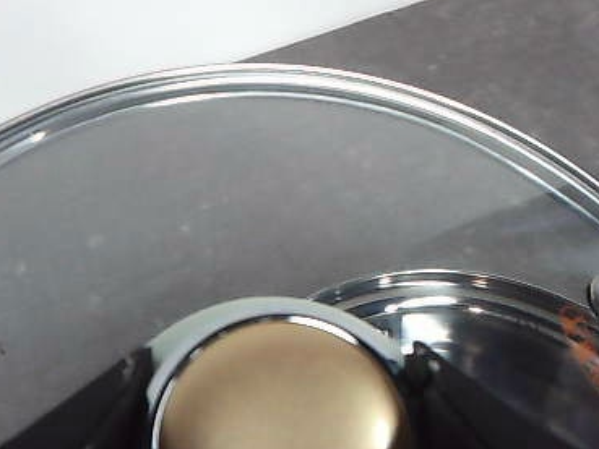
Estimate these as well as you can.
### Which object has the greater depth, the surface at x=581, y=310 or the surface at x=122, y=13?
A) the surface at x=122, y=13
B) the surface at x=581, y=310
A

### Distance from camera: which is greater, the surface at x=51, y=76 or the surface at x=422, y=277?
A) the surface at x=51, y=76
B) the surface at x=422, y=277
A

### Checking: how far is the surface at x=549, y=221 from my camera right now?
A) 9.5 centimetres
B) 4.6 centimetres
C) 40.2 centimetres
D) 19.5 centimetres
D

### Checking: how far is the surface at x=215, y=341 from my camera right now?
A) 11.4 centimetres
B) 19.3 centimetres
A

